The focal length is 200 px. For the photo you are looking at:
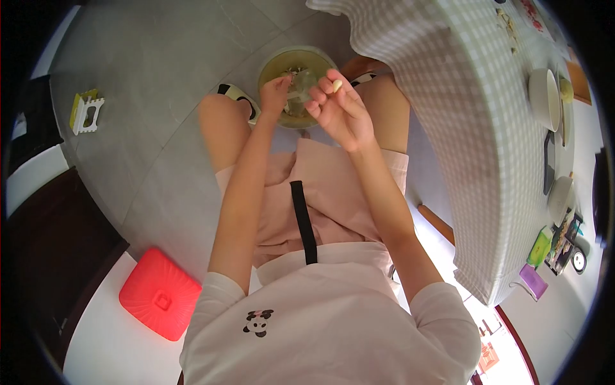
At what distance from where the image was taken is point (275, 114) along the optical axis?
1.194 ft

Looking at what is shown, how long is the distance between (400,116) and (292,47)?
38.5 centimetres

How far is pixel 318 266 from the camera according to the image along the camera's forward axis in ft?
1.079

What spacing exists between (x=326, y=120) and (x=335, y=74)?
77mm

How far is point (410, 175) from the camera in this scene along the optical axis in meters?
1.031

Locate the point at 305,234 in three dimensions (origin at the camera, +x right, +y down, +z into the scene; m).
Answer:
(-0.004, 0.071, 0.373)

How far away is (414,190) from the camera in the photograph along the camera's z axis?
102.6cm

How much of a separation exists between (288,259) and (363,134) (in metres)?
0.262

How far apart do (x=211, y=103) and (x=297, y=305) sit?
1.244ft

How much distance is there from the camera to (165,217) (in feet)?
2.997

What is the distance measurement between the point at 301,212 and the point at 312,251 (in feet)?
0.258

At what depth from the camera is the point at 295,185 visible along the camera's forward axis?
40.0cm

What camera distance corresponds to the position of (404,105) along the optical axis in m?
0.350

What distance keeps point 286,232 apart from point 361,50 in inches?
15.28

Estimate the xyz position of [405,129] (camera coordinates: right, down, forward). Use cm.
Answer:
(21.4, -14.7, 37.4)

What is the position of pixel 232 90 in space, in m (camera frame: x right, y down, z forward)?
(-0.307, -0.434, 0.680)

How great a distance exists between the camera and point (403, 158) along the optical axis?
370 millimetres

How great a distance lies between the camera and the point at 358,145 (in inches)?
10.90
